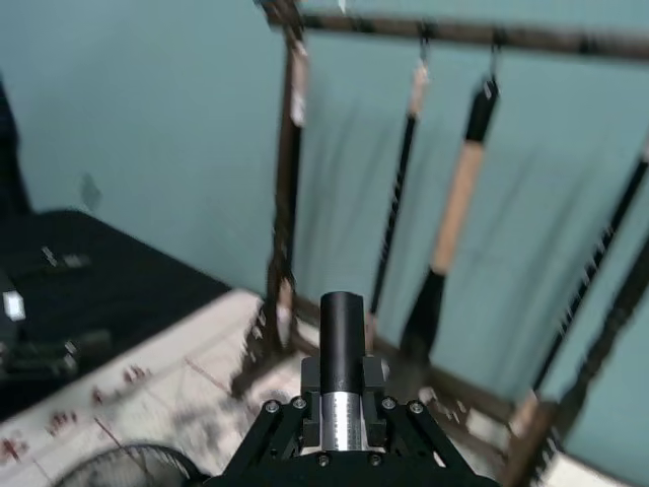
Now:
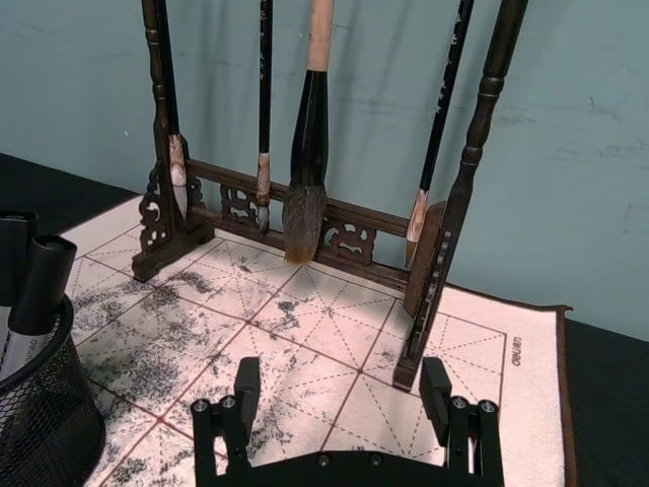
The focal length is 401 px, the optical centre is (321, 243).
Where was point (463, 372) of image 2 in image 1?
out of view
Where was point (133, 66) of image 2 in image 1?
[247, 184]
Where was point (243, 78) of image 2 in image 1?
[348, 211]
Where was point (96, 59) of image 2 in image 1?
[216, 173]
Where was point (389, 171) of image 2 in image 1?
[485, 319]
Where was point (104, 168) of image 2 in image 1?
[207, 261]
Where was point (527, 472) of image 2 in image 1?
out of view
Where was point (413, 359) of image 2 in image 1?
out of view
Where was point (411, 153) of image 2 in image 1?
[510, 307]
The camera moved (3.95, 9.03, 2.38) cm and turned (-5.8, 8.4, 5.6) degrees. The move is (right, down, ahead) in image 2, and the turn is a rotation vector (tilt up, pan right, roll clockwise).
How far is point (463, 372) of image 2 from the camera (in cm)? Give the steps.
Match in image 1: out of view, so can't triangulate
Estimated depth ≈ 30.4 cm
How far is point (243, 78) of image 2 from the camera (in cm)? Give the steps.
Match in image 1: (348, 211)
Lens distortion: small
With the camera's turn undone = (348, 211) rotated by (5.8, -8.4, -5.6) degrees = (284, 170)
Disparity in y = 170 - 78 = 92 px
Pixels from centre = 170 - 243 = -73 px
Depth = (focal length * move down - pixels from centre * move ahead) / disparity = (401 * 9.03 - (-73) * 2.38) / 92 = (3621.03 - (-173.74)) / 92 = 3794.77 / 92 = 41.2 cm
